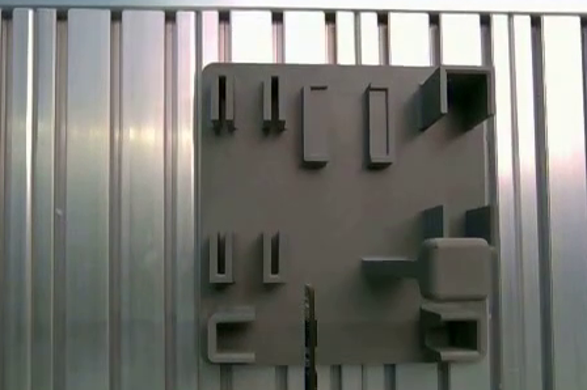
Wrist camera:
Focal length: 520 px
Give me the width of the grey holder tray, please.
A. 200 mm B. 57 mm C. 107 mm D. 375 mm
A
